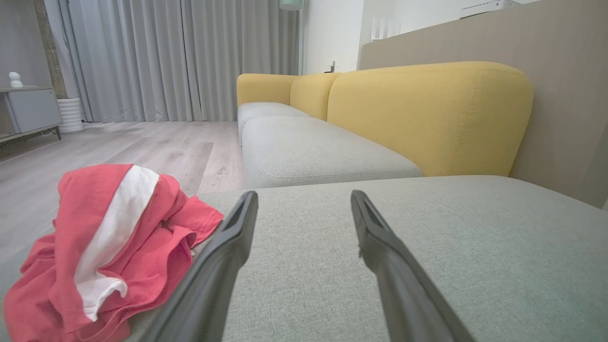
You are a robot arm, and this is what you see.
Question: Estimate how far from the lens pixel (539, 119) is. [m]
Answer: ~0.738 metres

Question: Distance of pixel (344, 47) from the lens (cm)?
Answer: ~203.8 centimetres

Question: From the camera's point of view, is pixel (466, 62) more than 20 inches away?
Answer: Yes

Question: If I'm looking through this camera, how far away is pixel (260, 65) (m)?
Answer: ~3.429 metres

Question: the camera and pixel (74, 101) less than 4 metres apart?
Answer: Yes

